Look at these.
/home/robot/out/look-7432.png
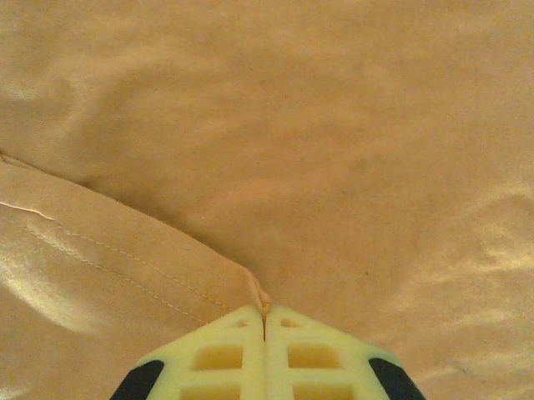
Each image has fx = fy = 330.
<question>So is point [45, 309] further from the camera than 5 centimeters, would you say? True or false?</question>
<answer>True.</answer>
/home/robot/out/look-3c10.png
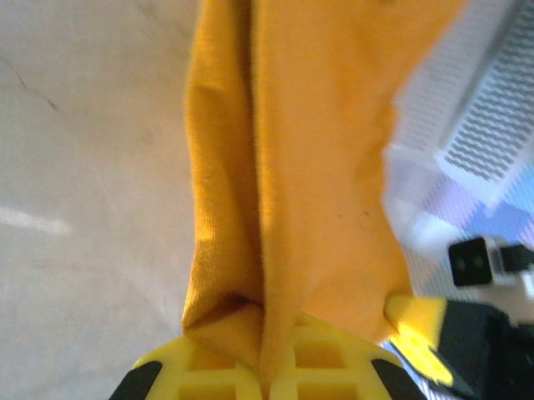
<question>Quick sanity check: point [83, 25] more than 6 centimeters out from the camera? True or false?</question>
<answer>True.</answer>
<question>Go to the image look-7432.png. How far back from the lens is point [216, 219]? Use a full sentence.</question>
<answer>The z-distance from the camera to point [216, 219] is 11.1 centimeters.</answer>
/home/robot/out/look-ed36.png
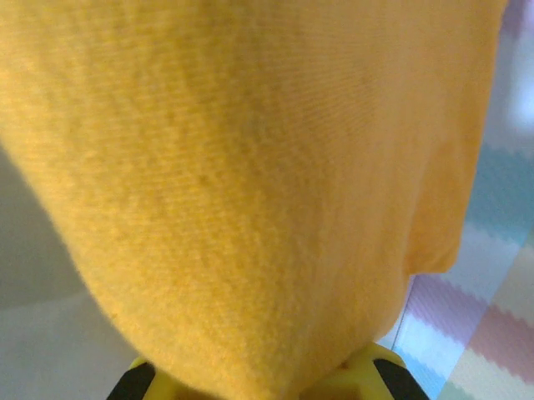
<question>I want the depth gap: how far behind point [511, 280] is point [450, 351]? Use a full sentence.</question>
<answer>From the camera, point [450, 351] is more distant than point [511, 280] by 10.7 centimeters.</answer>
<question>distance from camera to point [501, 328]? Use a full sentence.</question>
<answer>The depth of point [501, 328] is 36.6 centimeters.</answer>
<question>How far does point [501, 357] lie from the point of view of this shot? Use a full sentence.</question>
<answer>From where the picture was taken, point [501, 357] is about 38.4 centimeters away.</answer>
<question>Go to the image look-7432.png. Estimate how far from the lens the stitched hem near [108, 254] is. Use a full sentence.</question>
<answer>The stitched hem near [108, 254] has a depth from the camera of 10.5 centimeters.</answer>
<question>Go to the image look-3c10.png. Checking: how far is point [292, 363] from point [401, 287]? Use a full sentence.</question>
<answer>A straight line from point [292, 363] to point [401, 287] would be 21.6 centimeters long.</answer>
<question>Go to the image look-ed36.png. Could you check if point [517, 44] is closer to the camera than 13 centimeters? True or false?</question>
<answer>False.</answer>
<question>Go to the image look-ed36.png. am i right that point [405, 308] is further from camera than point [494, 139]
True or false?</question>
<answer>True.</answer>
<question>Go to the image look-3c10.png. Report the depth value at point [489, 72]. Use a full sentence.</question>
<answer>The camera sees point [489, 72] at a depth of 45.2 centimeters.</answer>
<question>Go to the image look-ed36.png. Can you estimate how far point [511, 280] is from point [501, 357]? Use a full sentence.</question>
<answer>A straight line from point [501, 357] to point [511, 280] would be 12.0 centimeters long.</answer>
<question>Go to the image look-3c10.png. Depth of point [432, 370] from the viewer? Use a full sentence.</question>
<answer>Point [432, 370] sits 22.5 centimeters from the camera.</answer>
